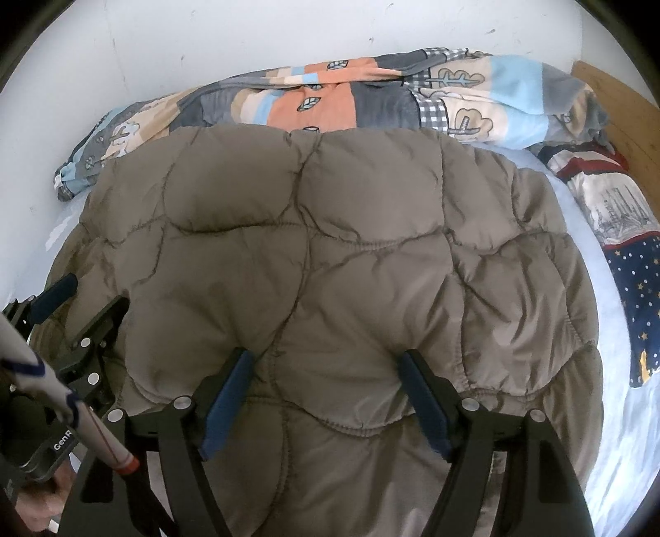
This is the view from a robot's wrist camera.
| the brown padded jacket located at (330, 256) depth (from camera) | 5 inches |
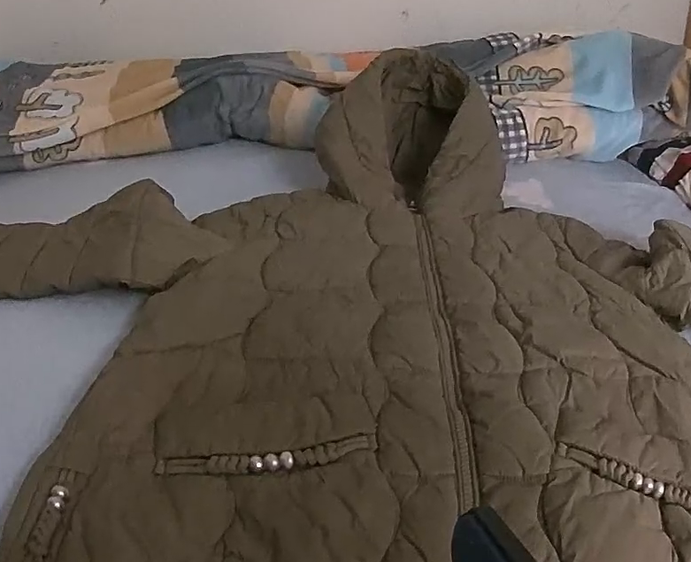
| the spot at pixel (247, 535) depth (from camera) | 11 inches |
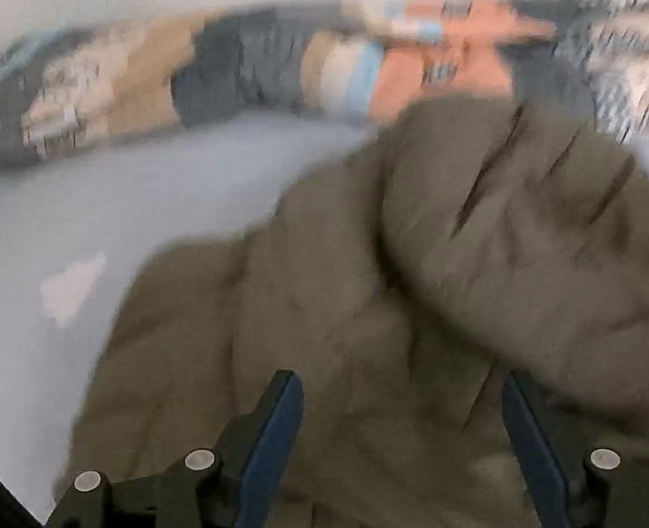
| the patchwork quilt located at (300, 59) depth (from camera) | 18 inches |
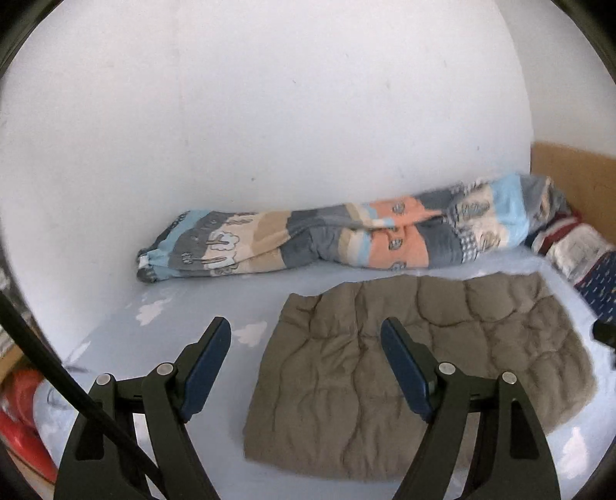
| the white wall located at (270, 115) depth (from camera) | 39 inches |
